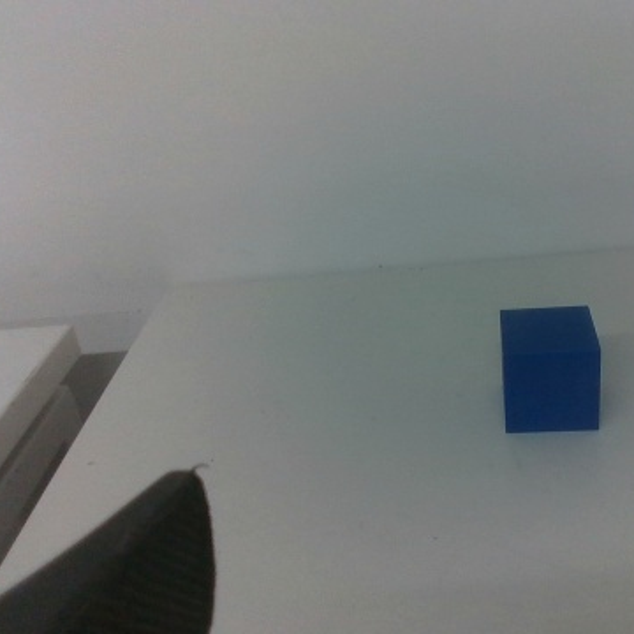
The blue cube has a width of 49 millimetres.
